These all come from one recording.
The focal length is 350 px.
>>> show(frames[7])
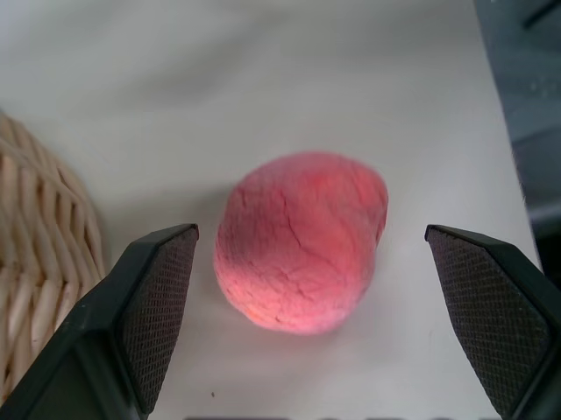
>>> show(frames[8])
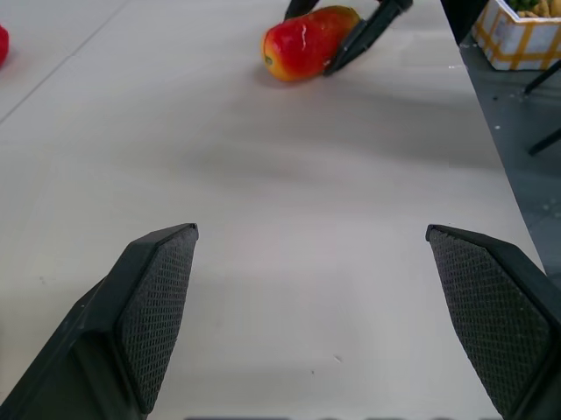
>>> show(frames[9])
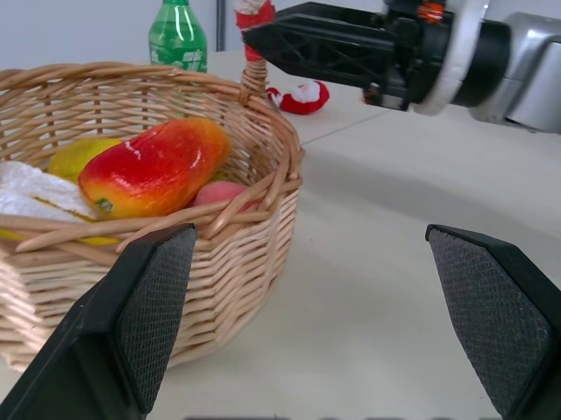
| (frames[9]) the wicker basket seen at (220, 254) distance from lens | 14.8 cm. |
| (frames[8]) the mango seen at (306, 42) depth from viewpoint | 26.1 cm. |
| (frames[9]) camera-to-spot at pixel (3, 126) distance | 21.4 cm. |
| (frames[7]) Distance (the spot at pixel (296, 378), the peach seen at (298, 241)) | 5.5 cm. |
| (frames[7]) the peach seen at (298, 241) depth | 9.0 cm. |
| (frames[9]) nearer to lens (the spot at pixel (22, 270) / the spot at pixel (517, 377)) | The spot at pixel (517, 377). |
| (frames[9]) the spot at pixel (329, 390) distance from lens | 18.0 cm. |
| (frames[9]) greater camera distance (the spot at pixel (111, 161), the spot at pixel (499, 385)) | The spot at pixel (111, 161). |
